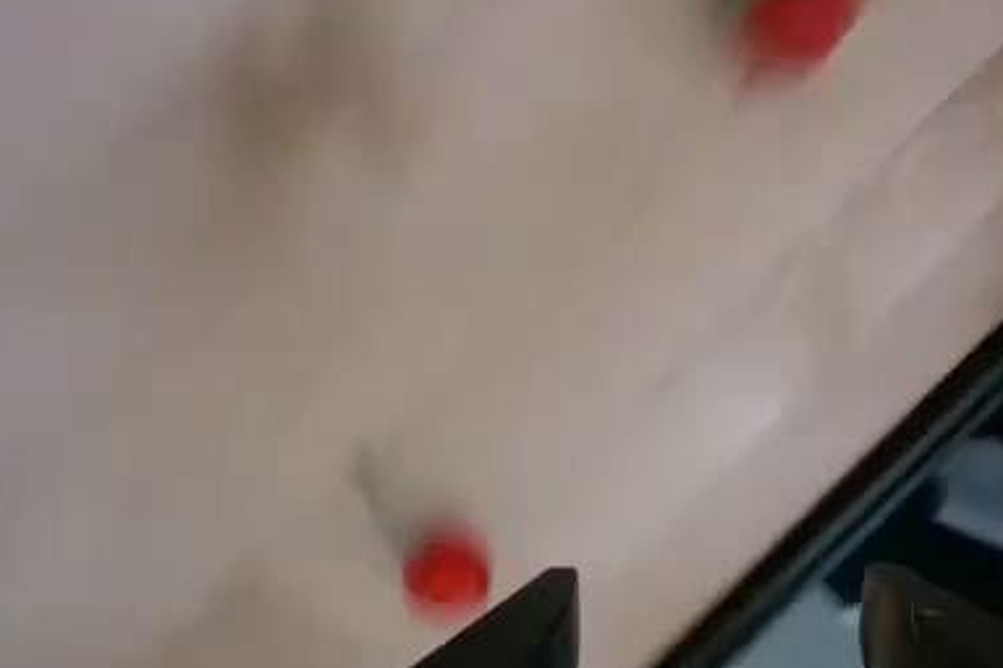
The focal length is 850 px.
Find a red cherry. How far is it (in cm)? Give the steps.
Pixel: (802, 14)
Edge pixels: (745, 20), (852, 20)
Size in the image = 852 − 745 = 107 px
Actual size ≈ 2.7 cm
Depth = focal length × actual size ÷ size in the image = 850 × 2.7 ÷ 107 = 21.4 cm
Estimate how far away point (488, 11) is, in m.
0.193
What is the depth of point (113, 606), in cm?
21.5
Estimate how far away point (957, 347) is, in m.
0.311
